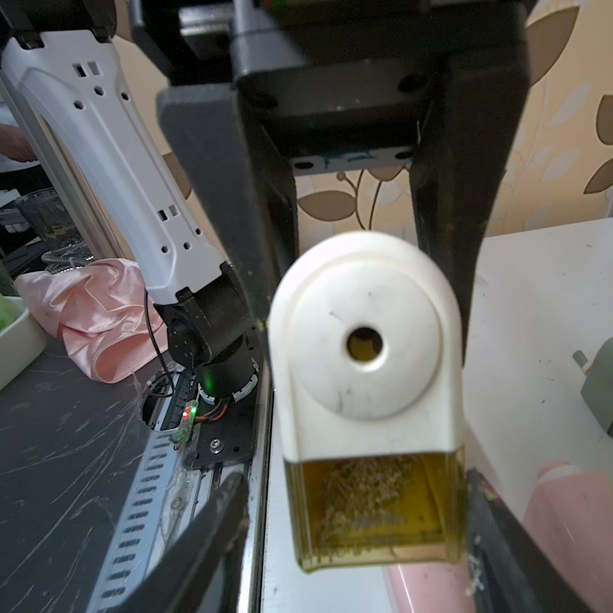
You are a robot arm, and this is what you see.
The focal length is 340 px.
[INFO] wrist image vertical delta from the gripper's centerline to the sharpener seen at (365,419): up by 1.0 inches
